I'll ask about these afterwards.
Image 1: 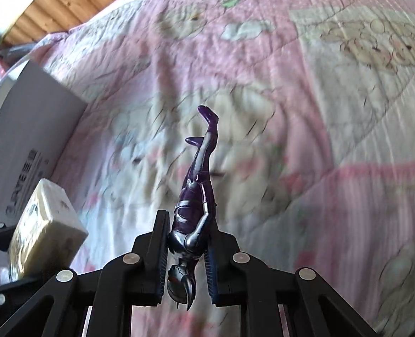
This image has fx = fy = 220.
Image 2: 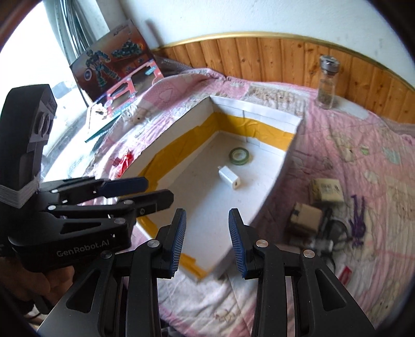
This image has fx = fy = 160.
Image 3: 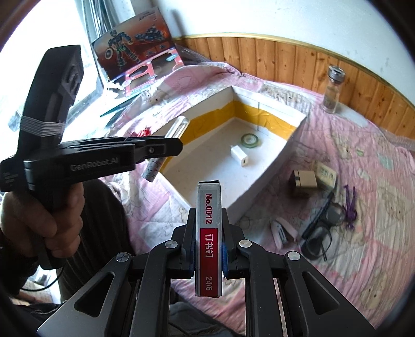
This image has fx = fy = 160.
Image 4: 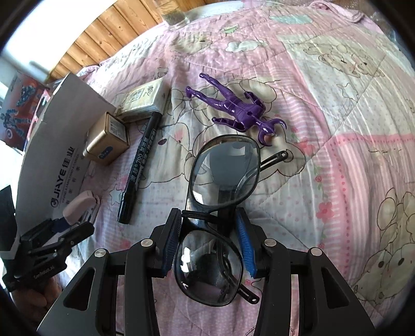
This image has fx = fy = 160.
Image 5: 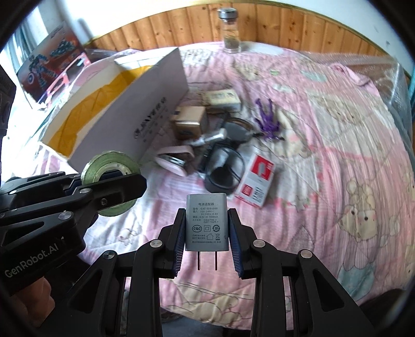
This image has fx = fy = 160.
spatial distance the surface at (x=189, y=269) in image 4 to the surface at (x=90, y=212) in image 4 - 17 centimetres
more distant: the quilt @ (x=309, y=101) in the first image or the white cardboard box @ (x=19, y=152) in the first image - The white cardboard box
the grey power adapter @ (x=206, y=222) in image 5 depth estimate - 11 centimetres
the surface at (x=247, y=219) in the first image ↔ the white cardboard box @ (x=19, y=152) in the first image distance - 28 centimetres
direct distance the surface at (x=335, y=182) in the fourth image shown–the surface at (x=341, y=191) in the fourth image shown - 1 centimetre
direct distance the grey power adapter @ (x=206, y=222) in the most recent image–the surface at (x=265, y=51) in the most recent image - 65 centimetres
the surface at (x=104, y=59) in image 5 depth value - 51 centimetres
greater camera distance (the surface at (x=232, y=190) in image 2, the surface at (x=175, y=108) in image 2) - The surface at (x=175, y=108) in image 2
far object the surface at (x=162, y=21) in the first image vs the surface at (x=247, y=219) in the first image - The surface at (x=162, y=21) in the first image
